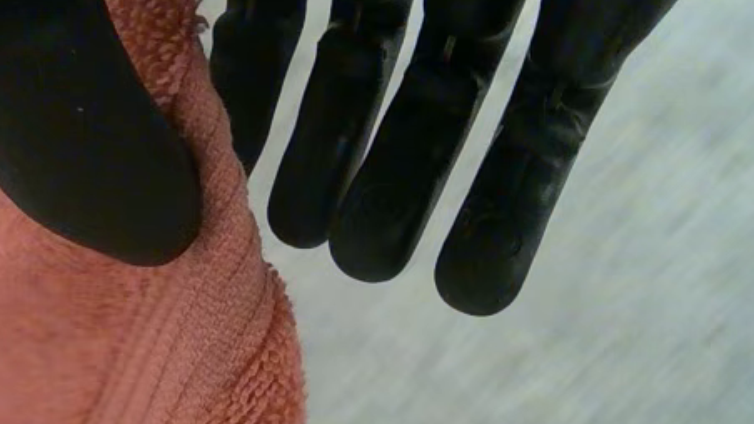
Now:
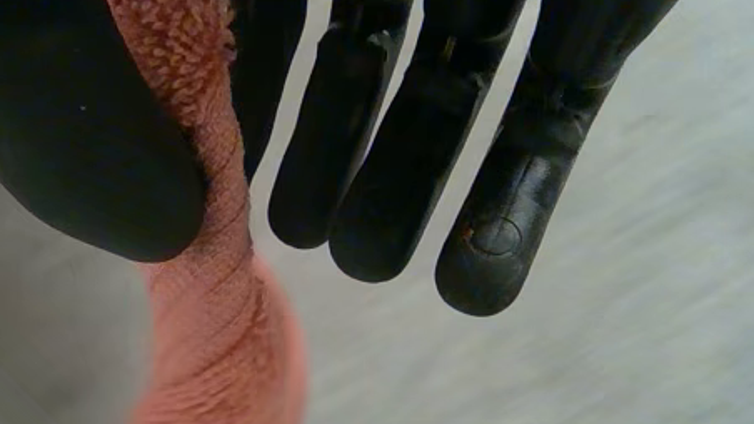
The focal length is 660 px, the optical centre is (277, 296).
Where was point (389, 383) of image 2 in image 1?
[404, 375]
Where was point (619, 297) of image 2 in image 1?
[602, 243]
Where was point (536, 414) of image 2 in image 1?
[552, 373]
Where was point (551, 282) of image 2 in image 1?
hidden
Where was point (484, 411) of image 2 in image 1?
[502, 381]
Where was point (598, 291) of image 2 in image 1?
[580, 242]
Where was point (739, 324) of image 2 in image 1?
[722, 242]
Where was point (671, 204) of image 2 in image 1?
[628, 144]
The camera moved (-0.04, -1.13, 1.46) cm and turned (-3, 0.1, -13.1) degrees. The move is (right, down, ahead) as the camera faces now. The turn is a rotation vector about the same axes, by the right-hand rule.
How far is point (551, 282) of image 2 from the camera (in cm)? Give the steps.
In image 1: hidden, so can't triangulate
Depth by eye ~ 55.0 cm
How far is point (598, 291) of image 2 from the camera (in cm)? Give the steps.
In image 1: (580, 242)
Lens distortion: small
Corrected for the turn = (580, 242) rotated by (3, -0.1, 13.1) degrees = (588, 278)
Parallax in y = 278 - 291 = -13 px
Pixels from centre = 278 - 296 = -18 px
Depth = (focal length * move down - pixels from centre * move ahead) / parallax = (660 * (-1.13) - (-18) * 1.46) / (-13) = (-745.8 - (-26.28)) / (-13) = -719.52 / (-13) = 55.3 cm
